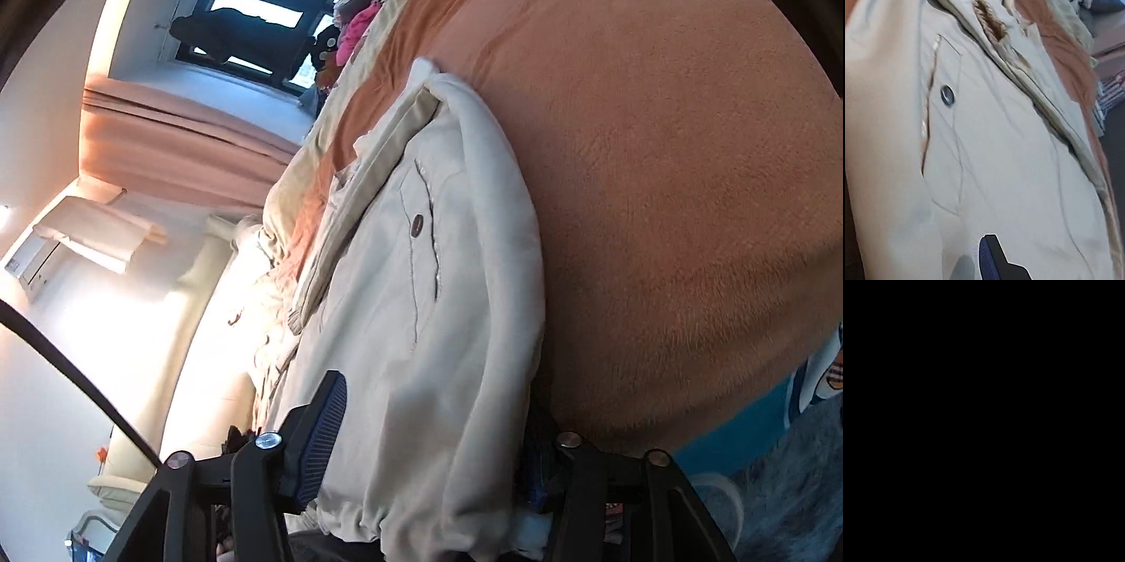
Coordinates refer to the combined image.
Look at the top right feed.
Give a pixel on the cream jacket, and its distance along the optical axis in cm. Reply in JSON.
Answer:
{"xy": [999, 150], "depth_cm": 23.3}

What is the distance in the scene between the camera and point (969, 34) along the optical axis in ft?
0.997

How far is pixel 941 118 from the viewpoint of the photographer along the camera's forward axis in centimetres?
17.4

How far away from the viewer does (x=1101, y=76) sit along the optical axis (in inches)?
75.64

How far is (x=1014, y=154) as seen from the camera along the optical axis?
10.18 inches

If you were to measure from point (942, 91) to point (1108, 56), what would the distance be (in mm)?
1911

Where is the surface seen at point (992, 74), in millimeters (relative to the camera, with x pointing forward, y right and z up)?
(302, 10, 72)

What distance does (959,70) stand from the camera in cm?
23.2

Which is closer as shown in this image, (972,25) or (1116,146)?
(972,25)

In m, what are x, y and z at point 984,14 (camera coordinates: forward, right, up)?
(0.362, 0.005, 0.175)

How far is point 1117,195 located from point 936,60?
185.6cm

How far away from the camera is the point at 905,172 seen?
0.105 m

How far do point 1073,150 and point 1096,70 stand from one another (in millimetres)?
1617

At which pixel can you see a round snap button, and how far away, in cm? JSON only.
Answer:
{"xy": [946, 93], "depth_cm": 19.4}

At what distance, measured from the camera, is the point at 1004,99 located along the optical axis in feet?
0.972

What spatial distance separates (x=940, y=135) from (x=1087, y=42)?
52.53 inches

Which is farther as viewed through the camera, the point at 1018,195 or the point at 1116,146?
the point at 1116,146

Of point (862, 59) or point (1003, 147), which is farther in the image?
point (1003, 147)

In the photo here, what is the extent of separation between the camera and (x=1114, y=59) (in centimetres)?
176.7
